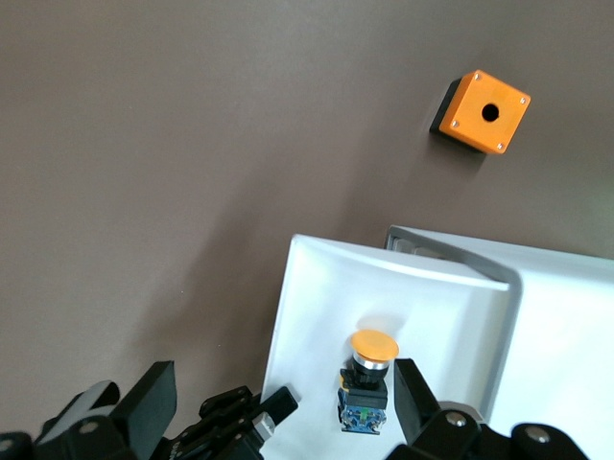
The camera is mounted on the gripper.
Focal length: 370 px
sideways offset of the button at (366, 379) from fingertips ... 56mm to the right
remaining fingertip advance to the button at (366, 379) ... 111mm
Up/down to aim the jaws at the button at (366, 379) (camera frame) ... down
